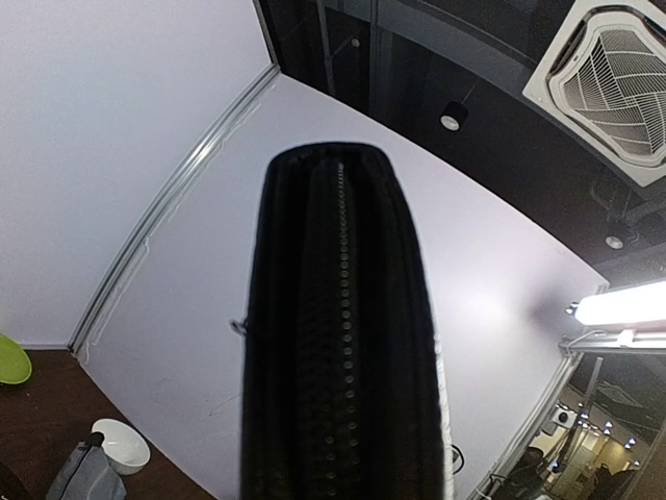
Q: what's the gap in depth from pixel [96, 327] to pixel [290, 52]
A: 1669 millimeters
Q: Where along the depth axis is the white bowl at pixel [120, 446], counting from the camera?
A: 490 millimeters
Q: How far from the camera would you say pixel [565, 93] is?
A: 1442 millimeters
Q: Quick one: depth of pixel [231, 286]?
A: 771 millimeters
Q: Checking: how far is pixel [206, 195] from the white bowl at pixel [120, 446]?
A: 603 millimeters
